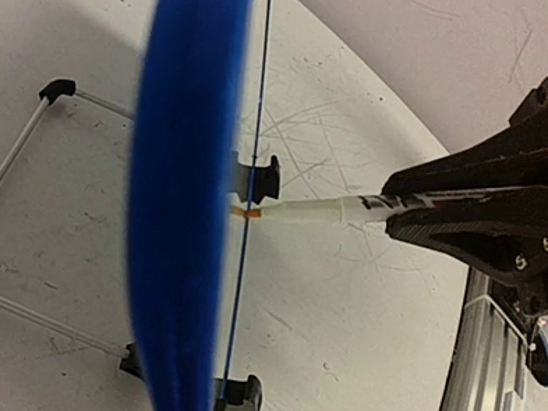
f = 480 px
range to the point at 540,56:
59 centimeters
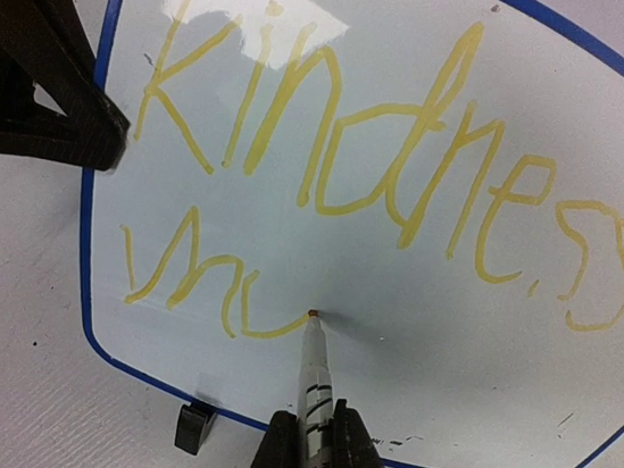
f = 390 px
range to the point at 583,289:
12 centimeters
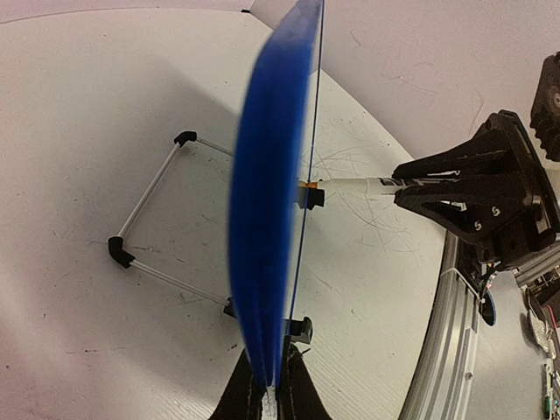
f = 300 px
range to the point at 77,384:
14 centimeters
